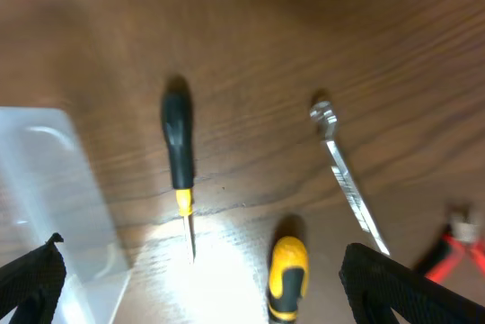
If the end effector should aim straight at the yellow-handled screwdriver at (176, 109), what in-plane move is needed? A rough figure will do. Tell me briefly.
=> You'd go 2 centimeters to the left and 2 centimeters up.
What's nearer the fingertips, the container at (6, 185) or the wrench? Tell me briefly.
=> Go with the wrench.
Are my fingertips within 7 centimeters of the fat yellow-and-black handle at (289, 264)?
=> No.
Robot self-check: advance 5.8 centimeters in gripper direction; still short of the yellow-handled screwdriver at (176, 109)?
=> Yes.
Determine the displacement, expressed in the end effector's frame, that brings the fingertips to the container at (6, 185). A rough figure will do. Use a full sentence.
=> Move 17 centimeters to the left, 6 centimeters down and 15 centimeters forward.
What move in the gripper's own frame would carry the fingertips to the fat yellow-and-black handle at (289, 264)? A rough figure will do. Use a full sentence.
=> Shift 7 centimeters to the right, 9 centimeters down and 10 centimeters forward.
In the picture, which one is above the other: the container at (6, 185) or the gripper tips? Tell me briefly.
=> In the picture, the container at (6, 185) is above the gripper tips.
